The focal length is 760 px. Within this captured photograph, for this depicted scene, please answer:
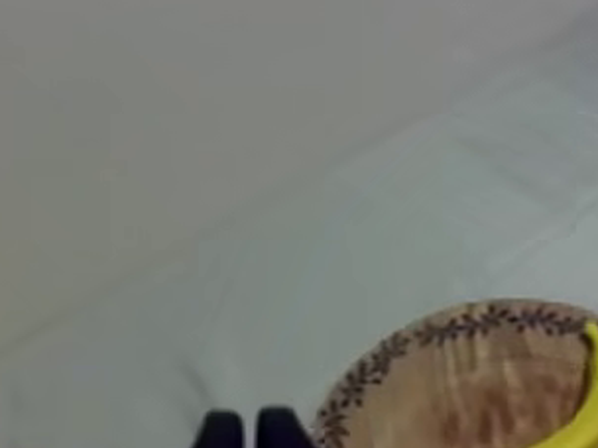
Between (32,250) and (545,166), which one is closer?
(32,250)

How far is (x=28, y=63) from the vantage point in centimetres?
51.8

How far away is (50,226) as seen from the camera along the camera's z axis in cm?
59.3

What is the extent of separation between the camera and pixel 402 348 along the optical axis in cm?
61.0

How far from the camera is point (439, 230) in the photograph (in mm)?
698

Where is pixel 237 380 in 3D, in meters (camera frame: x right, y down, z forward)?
(-0.051, 0.131, 0.627)

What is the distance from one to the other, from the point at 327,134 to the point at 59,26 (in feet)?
0.934

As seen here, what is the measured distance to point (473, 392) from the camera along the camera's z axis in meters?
0.577

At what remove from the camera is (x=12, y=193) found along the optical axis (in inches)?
22.01

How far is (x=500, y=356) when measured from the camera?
1.942ft

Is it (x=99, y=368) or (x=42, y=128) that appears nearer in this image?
(x=42, y=128)

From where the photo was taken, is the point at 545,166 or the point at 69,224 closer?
the point at 69,224

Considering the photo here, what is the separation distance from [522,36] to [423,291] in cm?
34.0

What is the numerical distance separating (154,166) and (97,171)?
0.165 feet

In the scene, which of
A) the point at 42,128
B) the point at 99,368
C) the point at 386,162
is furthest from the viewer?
the point at 386,162

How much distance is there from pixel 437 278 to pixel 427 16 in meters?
0.250

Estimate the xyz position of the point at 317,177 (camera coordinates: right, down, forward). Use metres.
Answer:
(0.018, -0.045, 0.744)

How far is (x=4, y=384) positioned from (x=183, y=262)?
0.199m

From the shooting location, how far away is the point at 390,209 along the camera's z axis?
28.64 inches

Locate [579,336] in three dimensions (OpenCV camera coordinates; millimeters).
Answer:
(230, 90, 587)

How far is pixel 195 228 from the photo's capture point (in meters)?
0.681

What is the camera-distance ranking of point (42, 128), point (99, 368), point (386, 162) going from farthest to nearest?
point (386, 162) > point (99, 368) > point (42, 128)

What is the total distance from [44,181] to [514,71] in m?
0.529
